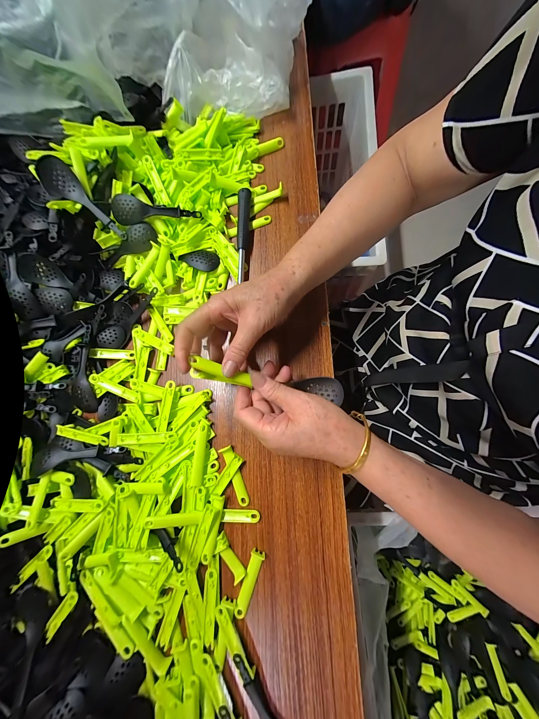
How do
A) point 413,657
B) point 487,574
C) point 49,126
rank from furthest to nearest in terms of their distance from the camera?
point 413,657
point 49,126
point 487,574

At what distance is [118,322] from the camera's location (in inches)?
14.29

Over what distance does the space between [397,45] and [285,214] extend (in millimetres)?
1057

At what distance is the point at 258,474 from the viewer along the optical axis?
0.30 meters

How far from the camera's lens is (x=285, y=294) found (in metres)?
0.24

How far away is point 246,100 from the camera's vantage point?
36.8 cm

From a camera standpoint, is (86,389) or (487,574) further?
(86,389)

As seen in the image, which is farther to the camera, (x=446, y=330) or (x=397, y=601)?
(x=397, y=601)

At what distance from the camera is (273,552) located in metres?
0.28

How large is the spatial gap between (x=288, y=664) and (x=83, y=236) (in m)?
0.65

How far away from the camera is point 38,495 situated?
30.4cm

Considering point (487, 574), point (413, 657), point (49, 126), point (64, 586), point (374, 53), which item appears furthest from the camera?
point (374, 53)

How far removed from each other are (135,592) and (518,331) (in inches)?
19.47

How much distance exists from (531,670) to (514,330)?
0.85m

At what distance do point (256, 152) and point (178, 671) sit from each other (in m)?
0.73

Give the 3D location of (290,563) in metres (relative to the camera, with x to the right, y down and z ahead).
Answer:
(0.026, 0.246, 0.274)

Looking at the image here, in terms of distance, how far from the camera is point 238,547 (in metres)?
0.29

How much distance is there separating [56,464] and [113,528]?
0.11 meters

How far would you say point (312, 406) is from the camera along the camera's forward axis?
22.1 cm

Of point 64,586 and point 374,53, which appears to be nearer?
point 64,586

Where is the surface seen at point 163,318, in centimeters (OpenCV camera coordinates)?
(-16.4, -6.3, 35.2)

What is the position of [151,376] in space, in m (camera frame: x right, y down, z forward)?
(-0.173, 0.026, 0.334)

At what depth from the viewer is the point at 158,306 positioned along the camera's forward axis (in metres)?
0.36
